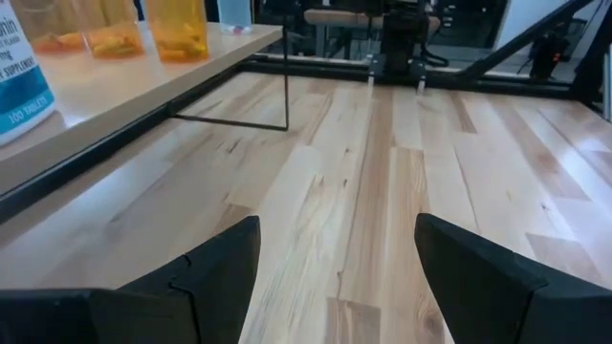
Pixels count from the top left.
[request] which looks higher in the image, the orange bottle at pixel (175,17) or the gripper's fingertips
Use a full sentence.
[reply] The orange bottle at pixel (175,17) is higher in the image.
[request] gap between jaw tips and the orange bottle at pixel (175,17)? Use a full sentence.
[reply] The straight-line distance between the gripper tips and the orange bottle at pixel (175,17) is 0.228 m.
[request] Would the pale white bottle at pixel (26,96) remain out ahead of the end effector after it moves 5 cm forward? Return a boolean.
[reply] false
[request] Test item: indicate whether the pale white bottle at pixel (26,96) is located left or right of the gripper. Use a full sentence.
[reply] Measured against the claw, the pale white bottle at pixel (26,96) lies left.
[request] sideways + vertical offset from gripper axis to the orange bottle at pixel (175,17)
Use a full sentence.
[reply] The in-plane displacement from the gripper axis to the orange bottle at pixel (175,17) amounts to 0.117 m to the left and 0.090 m up.
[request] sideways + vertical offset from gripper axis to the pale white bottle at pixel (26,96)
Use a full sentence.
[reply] To center the pale white bottle at pixel (26,96) on the tool axis, the gripper moves 0.128 m to the left and 0.043 m up.
